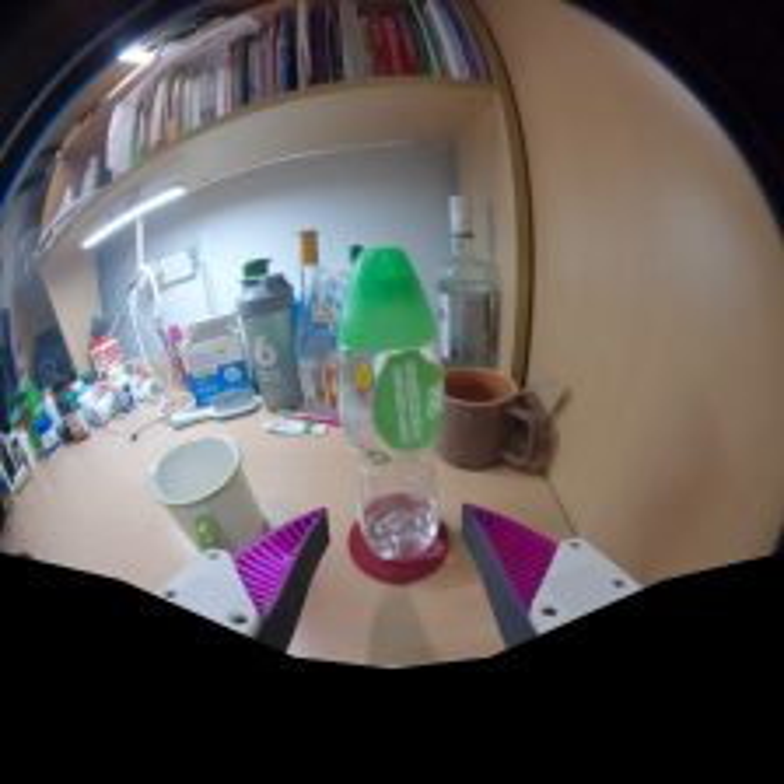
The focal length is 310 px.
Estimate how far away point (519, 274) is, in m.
0.313
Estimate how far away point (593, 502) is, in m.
0.214
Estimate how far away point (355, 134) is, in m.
0.370
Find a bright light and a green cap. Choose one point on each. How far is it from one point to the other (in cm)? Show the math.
Bright light: at (176, 190), depth: about 31.3 cm
Green cap: at (386, 309), depth: about 14.9 cm
Offset in the image plane: about 45.1 cm
Depth offset = 31.3 - 14.9 = 16.4 cm
Straight-line distance = sqrt(offset in the image plane^2 + depth offset^2) = sqrt(45.1^2 + 16.4^2) = 48.0 cm
